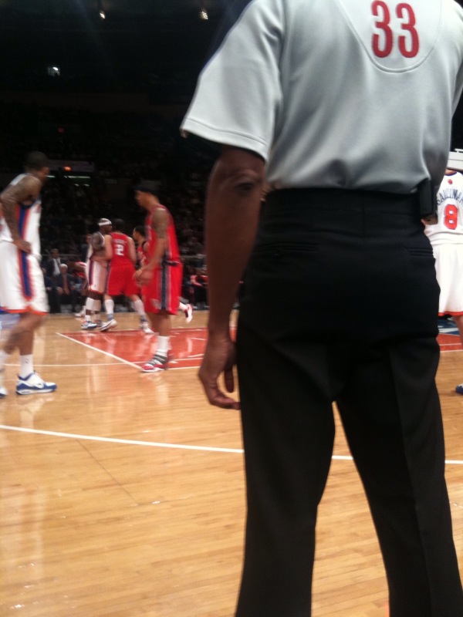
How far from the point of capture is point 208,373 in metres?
1.29

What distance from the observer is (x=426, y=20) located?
126 cm

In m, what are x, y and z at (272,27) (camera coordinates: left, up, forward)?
(-0.07, 0.50, 1.14)

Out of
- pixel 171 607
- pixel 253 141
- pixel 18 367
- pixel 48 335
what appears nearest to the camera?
pixel 253 141

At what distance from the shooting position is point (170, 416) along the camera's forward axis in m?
4.53

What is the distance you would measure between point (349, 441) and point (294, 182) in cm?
55

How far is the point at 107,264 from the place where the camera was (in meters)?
10.1

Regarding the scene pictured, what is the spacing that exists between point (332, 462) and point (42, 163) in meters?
3.05

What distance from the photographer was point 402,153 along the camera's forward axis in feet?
4.09

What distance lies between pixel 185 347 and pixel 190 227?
13334 mm

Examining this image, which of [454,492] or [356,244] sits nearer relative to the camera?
[356,244]

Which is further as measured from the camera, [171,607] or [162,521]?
[162,521]

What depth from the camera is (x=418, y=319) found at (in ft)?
4.16

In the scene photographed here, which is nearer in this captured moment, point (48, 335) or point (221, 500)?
point (221, 500)

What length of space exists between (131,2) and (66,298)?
9193mm

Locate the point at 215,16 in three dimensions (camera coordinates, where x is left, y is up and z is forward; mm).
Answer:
(460, 8491, 18750)

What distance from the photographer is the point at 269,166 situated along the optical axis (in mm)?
1266

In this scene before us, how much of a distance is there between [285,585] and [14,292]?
4.26 m

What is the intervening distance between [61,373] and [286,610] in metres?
5.39

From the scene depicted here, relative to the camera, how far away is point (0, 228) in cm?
507

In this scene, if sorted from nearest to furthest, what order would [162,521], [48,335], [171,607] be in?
[171,607], [162,521], [48,335]

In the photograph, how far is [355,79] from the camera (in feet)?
3.93

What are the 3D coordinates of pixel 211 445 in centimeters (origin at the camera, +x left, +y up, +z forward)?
(12, -81, 380)
